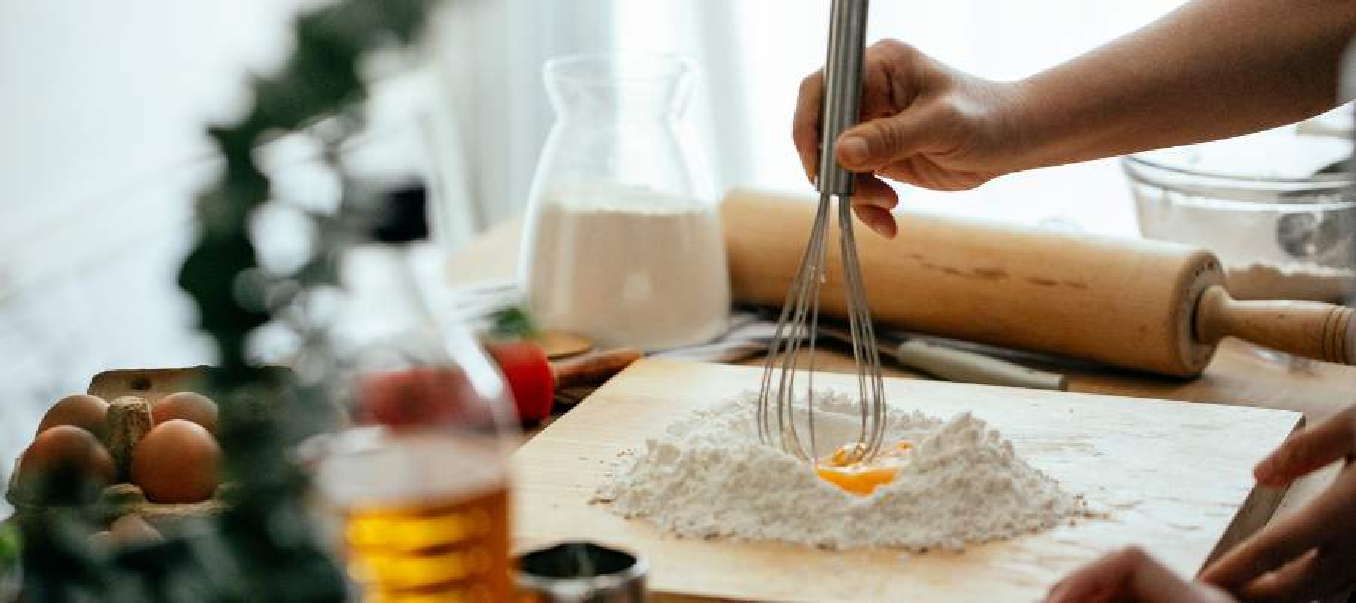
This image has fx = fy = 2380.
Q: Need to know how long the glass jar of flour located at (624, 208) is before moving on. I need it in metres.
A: 0.23m.
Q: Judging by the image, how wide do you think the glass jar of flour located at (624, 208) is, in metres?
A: 0.15m.
